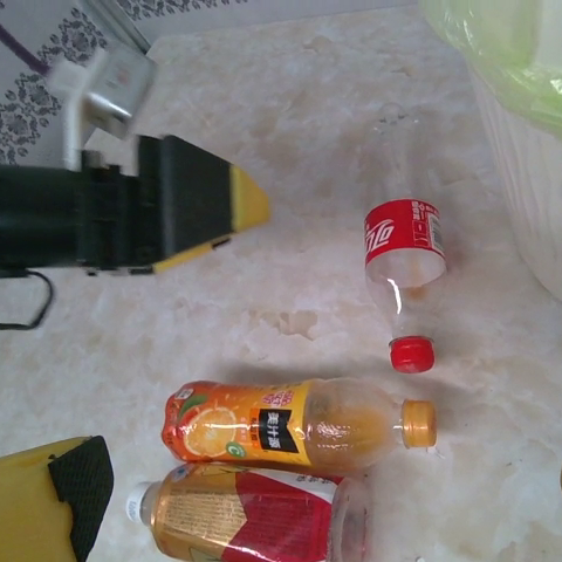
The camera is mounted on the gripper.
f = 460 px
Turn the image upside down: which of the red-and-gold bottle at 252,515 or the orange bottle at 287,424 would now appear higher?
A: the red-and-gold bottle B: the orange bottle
A

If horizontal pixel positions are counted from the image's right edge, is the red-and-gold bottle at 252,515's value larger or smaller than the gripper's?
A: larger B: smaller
A

